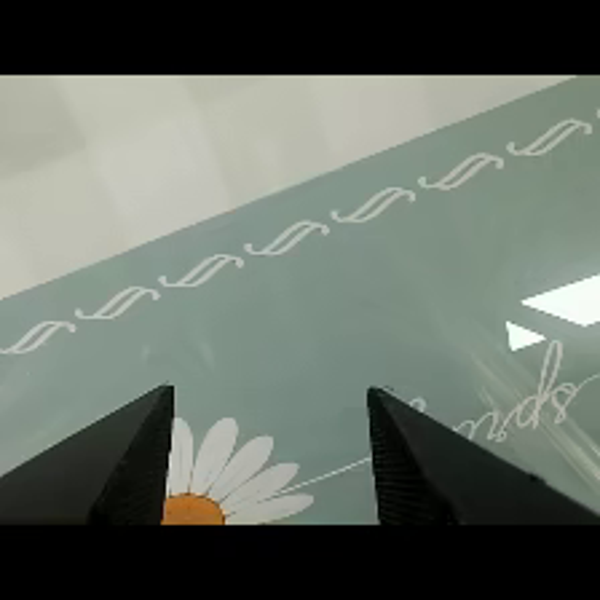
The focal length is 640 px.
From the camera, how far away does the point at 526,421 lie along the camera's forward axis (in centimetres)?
30.0

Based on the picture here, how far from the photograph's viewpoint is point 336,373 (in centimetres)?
27.5

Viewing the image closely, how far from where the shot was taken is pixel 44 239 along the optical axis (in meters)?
0.235

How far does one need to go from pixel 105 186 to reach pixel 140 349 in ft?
0.219

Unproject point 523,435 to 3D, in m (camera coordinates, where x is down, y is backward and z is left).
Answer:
(0.059, -0.303, -0.115)

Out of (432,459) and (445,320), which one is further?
(445,320)

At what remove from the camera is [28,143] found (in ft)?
0.724

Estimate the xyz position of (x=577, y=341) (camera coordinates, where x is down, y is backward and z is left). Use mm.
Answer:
(14, -285, -132)

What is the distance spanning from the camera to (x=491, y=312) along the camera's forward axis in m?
0.273

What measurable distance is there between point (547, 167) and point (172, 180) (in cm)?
14.4

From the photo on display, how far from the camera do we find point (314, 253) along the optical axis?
252 mm

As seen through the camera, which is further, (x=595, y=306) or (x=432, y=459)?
(x=595, y=306)

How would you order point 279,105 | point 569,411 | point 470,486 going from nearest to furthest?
1. point 470,486
2. point 279,105
3. point 569,411

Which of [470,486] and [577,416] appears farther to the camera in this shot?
[577,416]

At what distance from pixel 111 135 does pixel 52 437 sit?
12.9cm

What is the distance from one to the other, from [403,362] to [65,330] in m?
0.140

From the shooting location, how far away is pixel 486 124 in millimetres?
240

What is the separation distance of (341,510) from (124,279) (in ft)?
0.501

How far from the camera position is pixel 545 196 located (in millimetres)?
255

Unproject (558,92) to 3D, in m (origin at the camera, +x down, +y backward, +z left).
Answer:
(-0.081, -0.239, -0.103)

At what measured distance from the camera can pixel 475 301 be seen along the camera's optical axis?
10.64 inches

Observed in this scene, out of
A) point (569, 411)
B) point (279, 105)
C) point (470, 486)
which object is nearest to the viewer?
point (470, 486)

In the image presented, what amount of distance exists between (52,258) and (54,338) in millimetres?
33
